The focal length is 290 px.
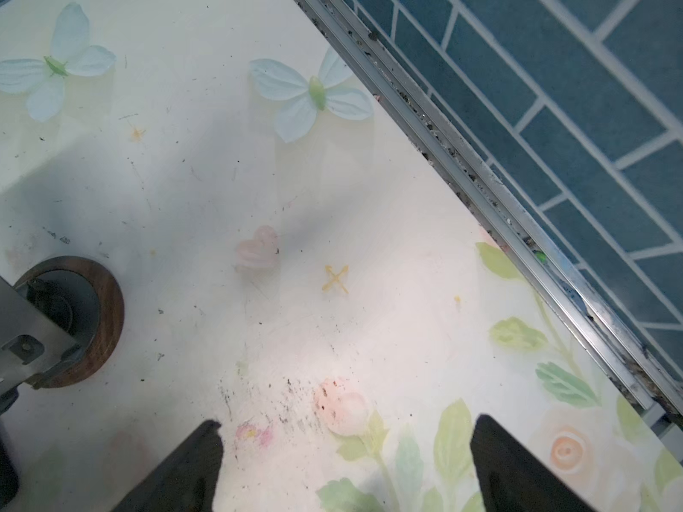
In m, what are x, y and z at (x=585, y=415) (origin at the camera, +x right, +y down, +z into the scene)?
(0.181, 0.111, 0.209)

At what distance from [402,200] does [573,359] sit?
17.4 cm

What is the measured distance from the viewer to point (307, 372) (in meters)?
0.217

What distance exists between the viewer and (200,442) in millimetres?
80

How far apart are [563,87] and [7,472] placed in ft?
1.506

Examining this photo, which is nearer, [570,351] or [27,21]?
[570,351]

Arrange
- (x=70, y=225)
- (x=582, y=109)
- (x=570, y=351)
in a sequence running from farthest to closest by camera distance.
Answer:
(x=70, y=225)
(x=570, y=351)
(x=582, y=109)

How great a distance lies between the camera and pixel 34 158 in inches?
10.09

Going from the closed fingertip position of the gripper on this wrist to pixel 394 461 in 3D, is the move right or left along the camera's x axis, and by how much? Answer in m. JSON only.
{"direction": "right", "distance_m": 0.039}

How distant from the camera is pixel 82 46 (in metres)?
0.278

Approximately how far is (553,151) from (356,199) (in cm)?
15.5

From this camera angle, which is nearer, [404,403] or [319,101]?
[404,403]

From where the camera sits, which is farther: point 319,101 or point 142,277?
point 319,101

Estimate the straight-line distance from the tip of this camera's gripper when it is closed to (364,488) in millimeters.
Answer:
150

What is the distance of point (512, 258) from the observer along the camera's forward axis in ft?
0.777

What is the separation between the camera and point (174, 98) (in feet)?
0.871

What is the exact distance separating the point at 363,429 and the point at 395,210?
161 mm

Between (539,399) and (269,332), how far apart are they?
208 millimetres

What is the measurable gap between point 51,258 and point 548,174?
415 mm

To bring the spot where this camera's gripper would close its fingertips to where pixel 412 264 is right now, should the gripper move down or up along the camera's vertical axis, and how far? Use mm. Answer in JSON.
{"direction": "up", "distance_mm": 47}

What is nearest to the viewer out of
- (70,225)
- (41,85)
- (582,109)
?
(582,109)

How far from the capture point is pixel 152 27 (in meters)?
0.281

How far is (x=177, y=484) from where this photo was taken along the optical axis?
68mm

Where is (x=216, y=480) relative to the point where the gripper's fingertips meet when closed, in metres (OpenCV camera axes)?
(-0.039, 0.012, -0.004)

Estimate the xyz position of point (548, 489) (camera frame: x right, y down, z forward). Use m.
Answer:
(0.046, 0.049, 0.062)

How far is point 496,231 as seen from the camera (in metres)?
0.244

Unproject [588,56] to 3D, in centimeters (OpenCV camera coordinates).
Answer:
(14.2, -10.8, 17.1)
